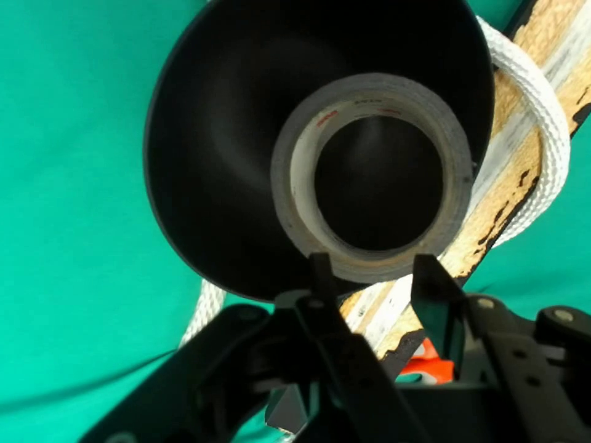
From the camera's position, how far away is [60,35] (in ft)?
0.80

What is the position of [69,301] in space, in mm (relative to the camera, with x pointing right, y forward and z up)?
(-157, 313, -56)

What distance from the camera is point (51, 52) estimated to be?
0.25 meters

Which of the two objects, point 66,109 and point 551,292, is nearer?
point 66,109

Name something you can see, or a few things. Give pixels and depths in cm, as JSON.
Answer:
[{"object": "roll", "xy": [293, 179], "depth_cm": 21.0}, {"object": "bowl", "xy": [209, 153], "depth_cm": 24.3}]

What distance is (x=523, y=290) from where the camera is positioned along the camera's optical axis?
336 mm

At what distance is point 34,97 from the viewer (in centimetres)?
25.7

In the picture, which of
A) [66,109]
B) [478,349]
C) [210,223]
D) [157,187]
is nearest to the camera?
[478,349]

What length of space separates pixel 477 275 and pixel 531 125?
4.55 inches

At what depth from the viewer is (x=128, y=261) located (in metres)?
0.30

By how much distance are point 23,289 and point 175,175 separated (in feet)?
0.56

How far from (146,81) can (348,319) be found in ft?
0.65

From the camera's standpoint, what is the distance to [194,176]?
9.13 inches

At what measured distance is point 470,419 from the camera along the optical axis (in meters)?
0.08

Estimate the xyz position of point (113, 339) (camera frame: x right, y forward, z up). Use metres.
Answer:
(-0.132, 0.328, -0.086)

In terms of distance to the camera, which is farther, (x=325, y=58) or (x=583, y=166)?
(x=583, y=166)

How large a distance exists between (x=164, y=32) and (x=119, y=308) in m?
0.19

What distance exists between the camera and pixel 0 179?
275 millimetres
